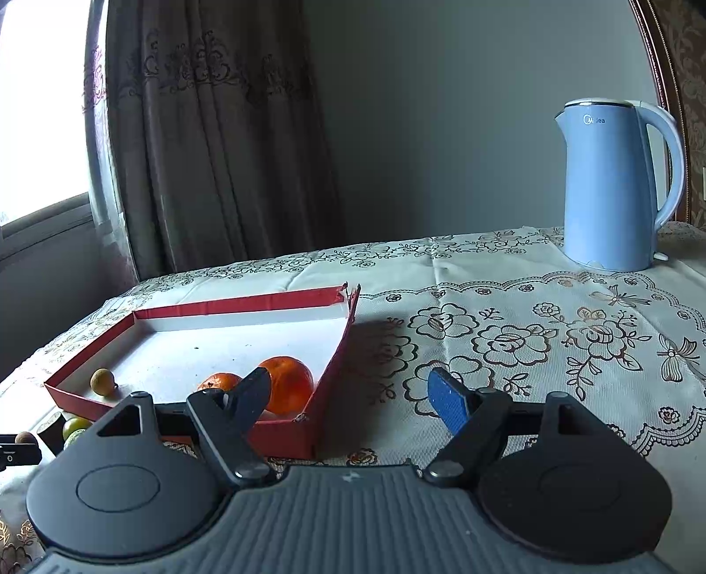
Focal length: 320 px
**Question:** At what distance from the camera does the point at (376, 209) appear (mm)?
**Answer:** about 1241 millimetres

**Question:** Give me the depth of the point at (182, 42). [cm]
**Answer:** about 68.9 centimetres

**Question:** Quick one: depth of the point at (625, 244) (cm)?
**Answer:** about 31.3 centimetres

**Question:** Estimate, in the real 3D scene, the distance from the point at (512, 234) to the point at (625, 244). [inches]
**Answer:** about 9.5 inches

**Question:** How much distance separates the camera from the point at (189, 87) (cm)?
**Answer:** about 75.2 centimetres

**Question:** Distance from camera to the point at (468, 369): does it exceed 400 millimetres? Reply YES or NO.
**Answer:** NO

